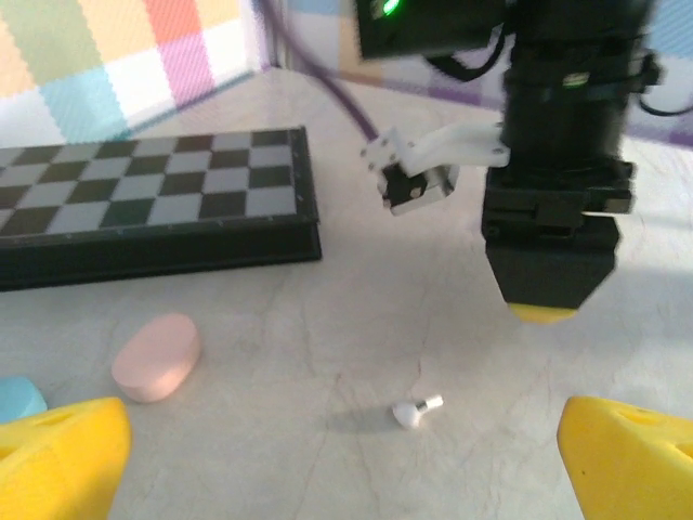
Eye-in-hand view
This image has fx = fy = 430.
Prompt: How far does the camera sit from the spot at column 440, row 436? No need to be exact.
Response: Its depth is about 25 centimeters.

Prompt: At what distance from the camera does the spot at column 413, row 494 appear? No need to be exact.
Response: The depth is 23 centimeters.

Prompt: What's the depth to the spot at column 230, row 60? No need to be exact.
Response: The spot at column 230, row 60 sits about 72 centimeters away.

Prompt: Between the spot at column 513, row 379 and the spot at column 637, row 269, which is nearer the lens?
Response: That would be the spot at column 513, row 379.

Prompt: Camera distance of the spot at column 591, row 161? No need to be exact.
Response: The camera is 20 centimeters from the spot at column 591, row 161.

Prompt: Please report the distance between the lens and the spot at column 481, row 338. No need to be exact.
Response: The depth is 30 centimeters.

Prompt: If I drew a straight line from the spot at column 513, row 379 to the spot at column 413, row 494, how long would it be? No need to be exact.
Response: Looks like 10 centimeters.

